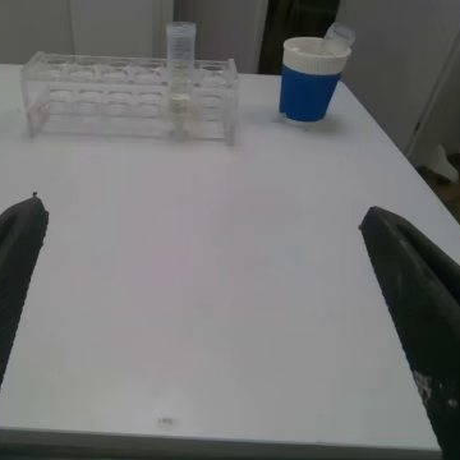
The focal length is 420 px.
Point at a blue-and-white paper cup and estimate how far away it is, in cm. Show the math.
Position in the image: (313, 69)
Edge pixels: (289, 121), (320, 38)
Apparent size = sqrt((320 - 289)^2 + (121 - 38)^2) = 89 px
Actual size: about 10.3 cm
Depth = focal length * actual size / apparent size = 420 * 10.3 / 89 = 48.6 cm
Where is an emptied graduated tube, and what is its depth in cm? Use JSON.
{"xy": [179, 30], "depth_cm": 42.5}
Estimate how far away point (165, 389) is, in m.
0.245
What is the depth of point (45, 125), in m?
0.497
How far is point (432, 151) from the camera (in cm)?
168.2
